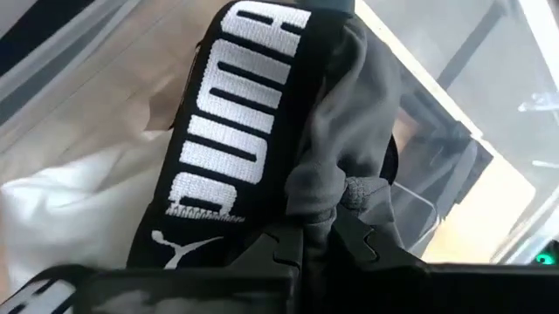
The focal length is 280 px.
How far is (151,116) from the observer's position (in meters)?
0.213

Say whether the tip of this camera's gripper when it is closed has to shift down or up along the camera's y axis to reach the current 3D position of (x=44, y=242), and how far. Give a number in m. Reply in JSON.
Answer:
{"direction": "down", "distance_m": 0.029}

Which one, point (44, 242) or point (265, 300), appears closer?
point (265, 300)

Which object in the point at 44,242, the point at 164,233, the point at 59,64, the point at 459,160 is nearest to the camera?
the point at 164,233

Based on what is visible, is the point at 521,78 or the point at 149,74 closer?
the point at 149,74

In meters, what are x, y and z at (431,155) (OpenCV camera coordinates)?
(0.140, -0.002, 0.271)

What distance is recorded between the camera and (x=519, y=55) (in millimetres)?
290

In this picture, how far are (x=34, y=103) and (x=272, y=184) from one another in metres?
0.197

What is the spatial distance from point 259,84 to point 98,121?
16.2 cm

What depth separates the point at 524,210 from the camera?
1.073 ft

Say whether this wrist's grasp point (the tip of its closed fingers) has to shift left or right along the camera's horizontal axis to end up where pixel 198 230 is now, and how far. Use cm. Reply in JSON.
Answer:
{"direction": "left", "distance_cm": 4.1}

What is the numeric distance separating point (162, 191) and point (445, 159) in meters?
0.262

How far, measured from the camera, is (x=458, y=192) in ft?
0.911

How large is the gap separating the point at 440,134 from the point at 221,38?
245 millimetres

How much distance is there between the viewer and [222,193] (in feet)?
0.323

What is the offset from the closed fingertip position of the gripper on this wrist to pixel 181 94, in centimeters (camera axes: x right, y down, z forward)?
(-9.0, -6.7, 10.7)

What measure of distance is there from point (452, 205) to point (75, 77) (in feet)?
1.118

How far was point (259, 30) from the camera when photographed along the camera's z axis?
0.335 ft

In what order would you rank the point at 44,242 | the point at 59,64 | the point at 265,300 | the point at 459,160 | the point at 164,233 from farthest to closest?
the point at 459,160 → the point at 59,64 → the point at 44,242 → the point at 164,233 → the point at 265,300

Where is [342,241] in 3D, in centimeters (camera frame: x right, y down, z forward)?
(1.4, 2.0, 6.9)

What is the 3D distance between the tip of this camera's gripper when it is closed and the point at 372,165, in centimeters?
2.9

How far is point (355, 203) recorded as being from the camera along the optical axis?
108 mm

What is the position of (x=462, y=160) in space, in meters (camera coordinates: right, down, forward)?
(0.172, 0.003, 0.274)

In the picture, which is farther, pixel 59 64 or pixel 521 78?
pixel 521 78

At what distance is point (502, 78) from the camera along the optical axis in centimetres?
28.9

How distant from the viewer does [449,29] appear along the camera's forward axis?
26.5 cm
